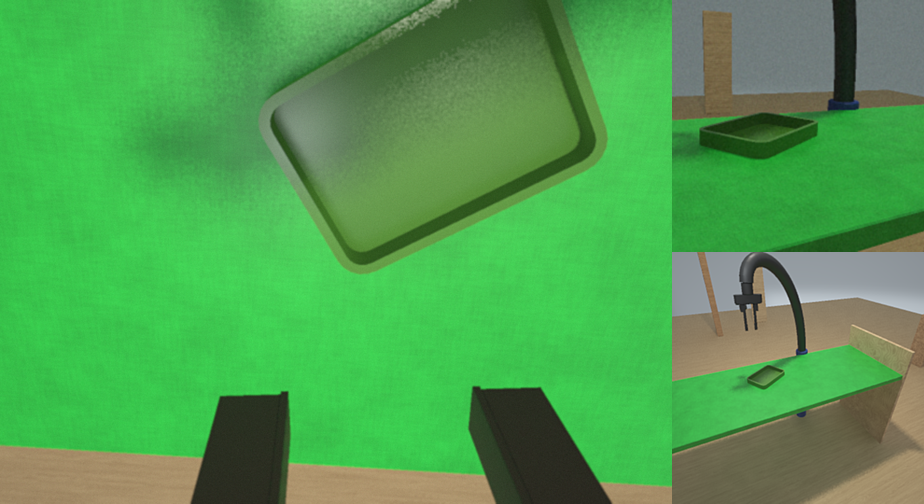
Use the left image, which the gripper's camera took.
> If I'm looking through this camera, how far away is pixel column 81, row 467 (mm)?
Around 1367 mm.
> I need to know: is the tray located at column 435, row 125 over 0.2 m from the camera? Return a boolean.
True
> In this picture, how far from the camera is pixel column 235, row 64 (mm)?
About 365 mm from the camera.
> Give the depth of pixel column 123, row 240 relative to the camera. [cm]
42.0 cm or so.
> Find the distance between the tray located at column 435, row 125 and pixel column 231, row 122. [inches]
Best guess: 5.6 in.
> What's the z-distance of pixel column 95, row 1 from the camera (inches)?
13.8 in or so.
